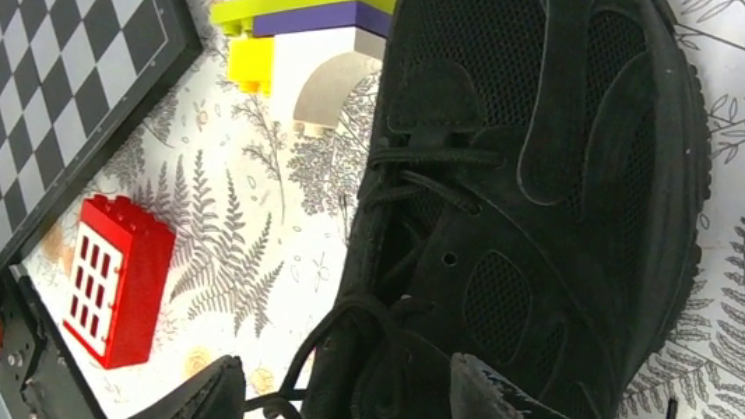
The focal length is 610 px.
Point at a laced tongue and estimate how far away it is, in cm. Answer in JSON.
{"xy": [358, 303], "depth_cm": 17.2}
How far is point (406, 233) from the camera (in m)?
0.18
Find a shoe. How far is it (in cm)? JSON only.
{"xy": [523, 261], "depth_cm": 16.8}
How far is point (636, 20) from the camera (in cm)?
17.5
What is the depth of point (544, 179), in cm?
16.8
